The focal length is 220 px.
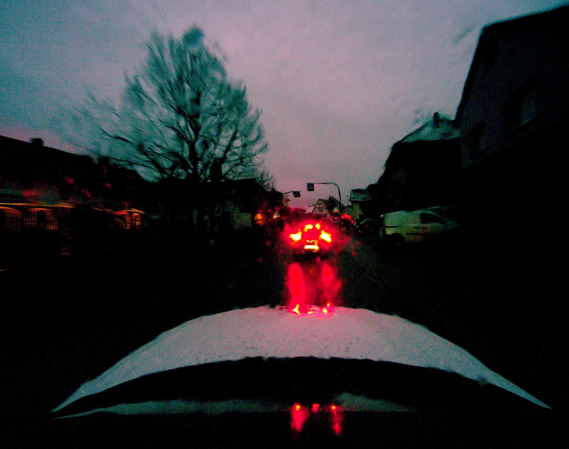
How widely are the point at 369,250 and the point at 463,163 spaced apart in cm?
740

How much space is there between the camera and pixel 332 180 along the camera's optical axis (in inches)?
1050

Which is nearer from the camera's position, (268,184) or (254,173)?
(254,173)

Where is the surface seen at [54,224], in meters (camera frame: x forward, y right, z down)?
(7.72, -7.61, 0.00)

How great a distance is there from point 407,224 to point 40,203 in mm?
14671

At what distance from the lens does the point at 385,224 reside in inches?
424

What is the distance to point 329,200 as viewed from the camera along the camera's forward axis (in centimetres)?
2710

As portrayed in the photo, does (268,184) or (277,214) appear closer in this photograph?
(268,184)

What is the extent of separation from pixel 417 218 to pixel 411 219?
0.85 feet

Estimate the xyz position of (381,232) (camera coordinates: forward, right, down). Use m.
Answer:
(11.38, 5.07, 0.42)

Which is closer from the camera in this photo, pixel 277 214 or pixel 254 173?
pixel 254 173

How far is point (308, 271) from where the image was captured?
9.38 m

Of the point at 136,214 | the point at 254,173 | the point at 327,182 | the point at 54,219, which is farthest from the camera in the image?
the point at 327,182

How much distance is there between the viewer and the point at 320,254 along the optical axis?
938cm

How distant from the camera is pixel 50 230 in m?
7.58

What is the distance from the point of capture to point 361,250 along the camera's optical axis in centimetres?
1067

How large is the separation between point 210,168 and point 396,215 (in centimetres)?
967

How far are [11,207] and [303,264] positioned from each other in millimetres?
9346

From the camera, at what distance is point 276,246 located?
36.9 m

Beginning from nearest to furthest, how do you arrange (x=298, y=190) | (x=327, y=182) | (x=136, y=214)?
1. (x=136, y=214)
2. (x=327, y=182)
3. (x=298, y=190)

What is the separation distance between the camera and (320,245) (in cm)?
943

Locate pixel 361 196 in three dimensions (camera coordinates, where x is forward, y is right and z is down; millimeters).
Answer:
(50044, 17807, -6275)

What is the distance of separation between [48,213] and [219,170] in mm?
6876
